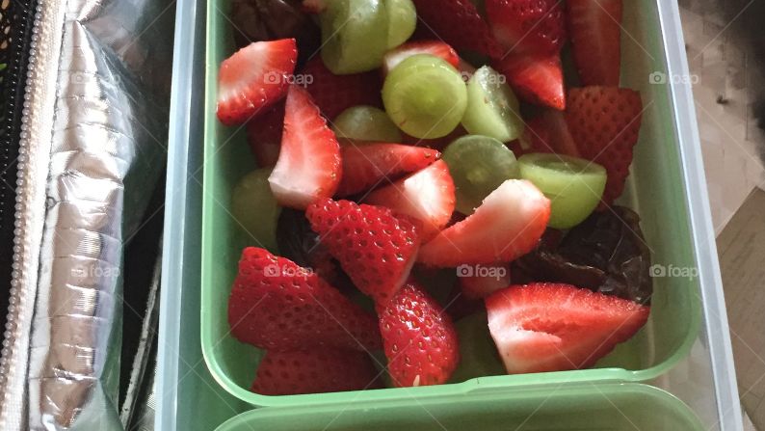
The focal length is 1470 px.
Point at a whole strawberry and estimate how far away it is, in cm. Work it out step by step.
Pixel: (293, 308)
Endpoints: (232, 285), (378, 337)
Size in pixels = √((378 - 232)² + (337 - 285)²) = 155 px
Real size ≈ 3.5 cm
Depth = focal length · real size / size in pixels = 1470 · 3.5 / 155 = 33.2 cm
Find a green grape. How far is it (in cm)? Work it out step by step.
Pixel: (565, 185)
Endpoints: (522, 154), (594, 206)
Size in pixels = √((594 - 522)² + (206 - 154)²) = 89 px
Real size ≈ 2.1 cm
Depth = focal length · real size / size in pixels = 1470 · 2.1 / 89 = 34.7 cm
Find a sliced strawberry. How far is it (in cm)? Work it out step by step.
Pixel: (559, 326)
Endpoints: (488, 329), (644, 321)
Size in pixels = √((644 - 488)² + (329 - 321)²) = 156 px
Real size ≈ 3.5 cm
Depth = focal length · real size / size in pixels = 1470 · 3.5 / 156 = 33.0 cm
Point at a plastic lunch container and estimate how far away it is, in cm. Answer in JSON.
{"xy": [467, 413], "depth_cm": 33.1}
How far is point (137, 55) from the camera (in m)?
0.35
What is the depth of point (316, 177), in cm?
33.9
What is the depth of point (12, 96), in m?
0.32
